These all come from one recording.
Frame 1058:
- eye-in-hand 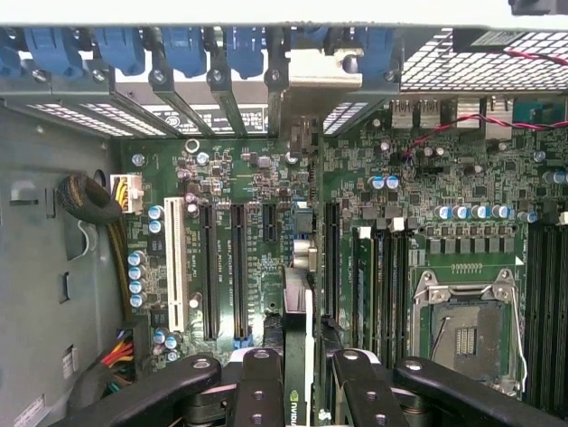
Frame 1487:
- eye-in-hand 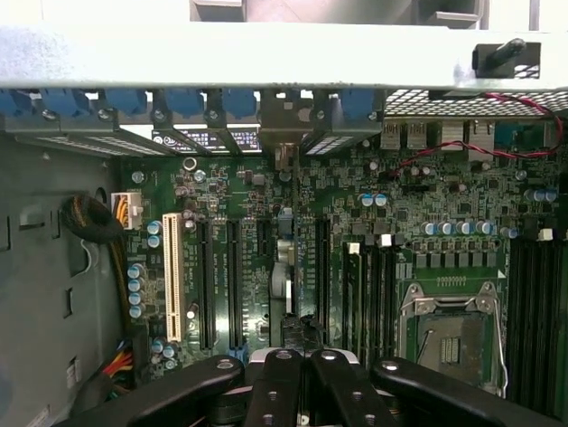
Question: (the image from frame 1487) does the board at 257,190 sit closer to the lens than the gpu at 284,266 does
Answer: no

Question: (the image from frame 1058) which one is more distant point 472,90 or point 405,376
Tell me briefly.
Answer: Seen from the camera, of point 472,90 and point 405,376 the further one is point 472,90.

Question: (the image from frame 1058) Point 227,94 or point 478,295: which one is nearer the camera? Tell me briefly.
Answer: Looking at point 227,94 and point 478,295, the camera sits closer to point 227,94.

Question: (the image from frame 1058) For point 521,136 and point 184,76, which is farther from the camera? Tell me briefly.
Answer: Checking point 521,136 against point 184,76, the farther from the camera turns out to be point 521,136.

